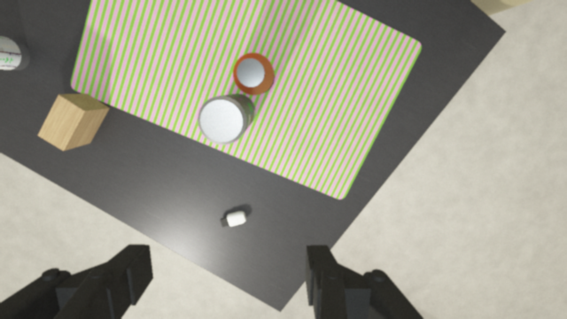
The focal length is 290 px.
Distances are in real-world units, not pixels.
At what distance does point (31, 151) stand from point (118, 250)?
1.208m

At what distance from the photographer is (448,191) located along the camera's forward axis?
141.7 centimetres

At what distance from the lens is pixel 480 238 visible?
1.481 m

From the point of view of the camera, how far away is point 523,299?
1574 mm

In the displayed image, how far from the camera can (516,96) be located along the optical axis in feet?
4.299

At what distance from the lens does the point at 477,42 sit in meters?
0.422

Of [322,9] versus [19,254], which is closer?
[322,9]

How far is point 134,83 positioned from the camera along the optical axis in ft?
1.406

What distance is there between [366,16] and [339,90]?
0.108 m

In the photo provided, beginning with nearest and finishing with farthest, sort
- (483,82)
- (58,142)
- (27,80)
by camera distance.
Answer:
(58,142) → (27,80) → (483,82)

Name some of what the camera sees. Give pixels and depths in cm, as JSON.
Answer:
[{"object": "bottle", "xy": [253, 73], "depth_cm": 31.7}, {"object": "plug", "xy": [233, 219], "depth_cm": 46.8}, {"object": "block", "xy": [73, 120], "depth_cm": 38.3}, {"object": "can", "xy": [226, 118], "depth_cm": 31.0}]

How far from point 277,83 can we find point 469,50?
0.936 ft

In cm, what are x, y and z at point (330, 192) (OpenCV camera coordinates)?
(7.6, 5.4, 47.4)

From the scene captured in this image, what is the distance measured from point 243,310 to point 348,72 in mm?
1514

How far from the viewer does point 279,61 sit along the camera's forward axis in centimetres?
42.4

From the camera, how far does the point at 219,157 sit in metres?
0.459

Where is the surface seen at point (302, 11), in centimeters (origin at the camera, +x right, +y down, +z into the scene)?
(2.7, -20.9, 40.8)

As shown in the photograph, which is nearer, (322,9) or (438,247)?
(322,9)
